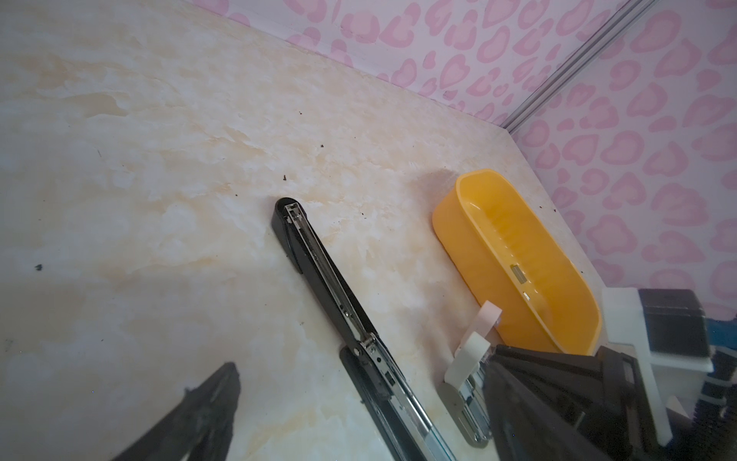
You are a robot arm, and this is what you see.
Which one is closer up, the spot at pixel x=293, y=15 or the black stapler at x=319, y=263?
the black stapler at x=319, y=263
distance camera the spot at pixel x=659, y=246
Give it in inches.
~21.3in
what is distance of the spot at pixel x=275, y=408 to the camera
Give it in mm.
~187mm
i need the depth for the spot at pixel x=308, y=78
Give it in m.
~0.407m
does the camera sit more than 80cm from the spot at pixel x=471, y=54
no
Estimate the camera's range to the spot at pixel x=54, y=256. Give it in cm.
~17.0cm
